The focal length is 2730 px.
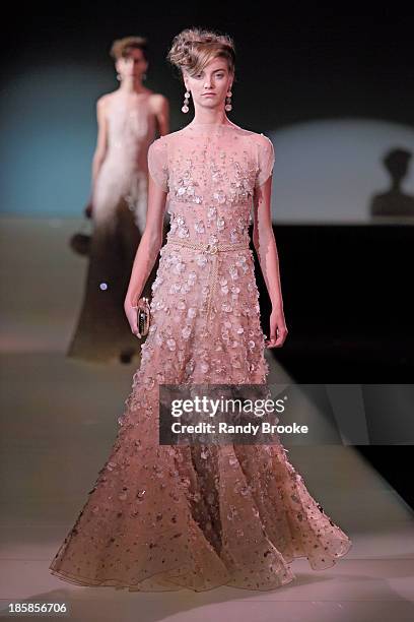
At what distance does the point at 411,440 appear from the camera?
30.8ft

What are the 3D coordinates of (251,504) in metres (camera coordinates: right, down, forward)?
(0.13, 0.55, 7.84)

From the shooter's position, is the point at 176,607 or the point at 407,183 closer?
the point at 176,607

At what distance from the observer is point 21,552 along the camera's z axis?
8.34 m

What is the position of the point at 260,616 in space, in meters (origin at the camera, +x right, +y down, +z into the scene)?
(0.15, 0.84, 7.52)

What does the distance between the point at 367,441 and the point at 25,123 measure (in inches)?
64.7

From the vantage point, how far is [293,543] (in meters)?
8.15

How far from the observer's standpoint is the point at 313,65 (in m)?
8.83

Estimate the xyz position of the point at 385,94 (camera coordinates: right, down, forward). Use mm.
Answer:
(581, -706, 8914)

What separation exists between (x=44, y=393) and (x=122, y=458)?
1.39 m

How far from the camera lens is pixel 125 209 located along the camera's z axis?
29.3ft

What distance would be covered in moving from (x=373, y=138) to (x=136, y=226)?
831 mm

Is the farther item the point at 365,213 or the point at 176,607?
the point at 365,213

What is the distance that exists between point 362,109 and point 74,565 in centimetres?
199

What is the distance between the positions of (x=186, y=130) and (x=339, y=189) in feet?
3.38

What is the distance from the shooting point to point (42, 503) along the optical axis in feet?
29.9

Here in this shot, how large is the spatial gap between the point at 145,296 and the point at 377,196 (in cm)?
89

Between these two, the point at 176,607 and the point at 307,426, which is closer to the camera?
the point at 176,607

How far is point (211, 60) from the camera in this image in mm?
8125

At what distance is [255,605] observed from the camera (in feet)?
25.1

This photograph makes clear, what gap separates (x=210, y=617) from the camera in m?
7.53
